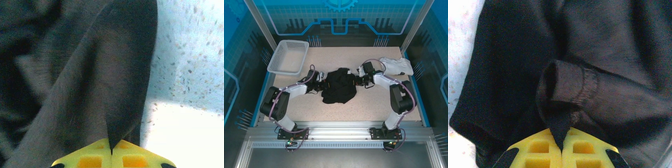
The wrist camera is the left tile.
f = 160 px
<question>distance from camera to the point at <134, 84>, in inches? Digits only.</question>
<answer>5.0</answer>
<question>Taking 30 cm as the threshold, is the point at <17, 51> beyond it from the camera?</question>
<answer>no</answer>
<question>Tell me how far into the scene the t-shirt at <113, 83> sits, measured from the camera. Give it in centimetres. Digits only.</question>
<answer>13.0</answer>
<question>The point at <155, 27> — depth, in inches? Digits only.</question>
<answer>5.1</answer>
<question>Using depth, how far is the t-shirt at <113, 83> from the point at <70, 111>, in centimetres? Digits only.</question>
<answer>5.0</answer>
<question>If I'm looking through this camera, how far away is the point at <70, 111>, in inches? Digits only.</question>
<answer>5.7</answer>
